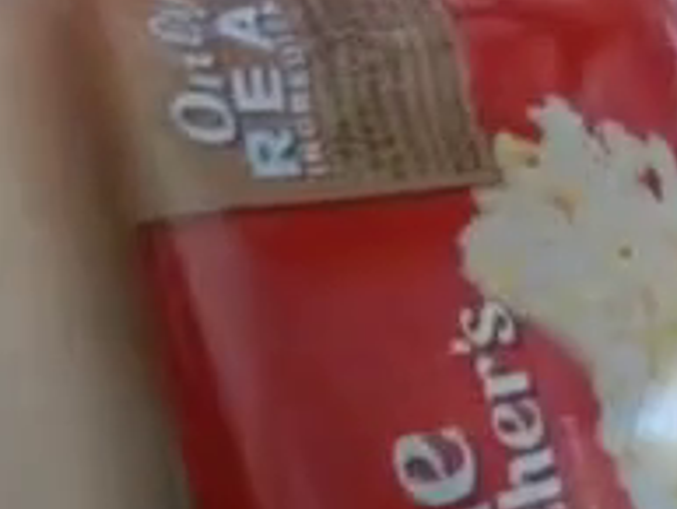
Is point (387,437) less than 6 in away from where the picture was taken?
yes
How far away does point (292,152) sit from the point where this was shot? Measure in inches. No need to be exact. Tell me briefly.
I'd say 4 in.
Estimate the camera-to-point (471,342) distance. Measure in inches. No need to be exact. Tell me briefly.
4 in, roughly.
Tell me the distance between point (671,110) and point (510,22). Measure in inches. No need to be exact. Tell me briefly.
Somewhere around 1 in.
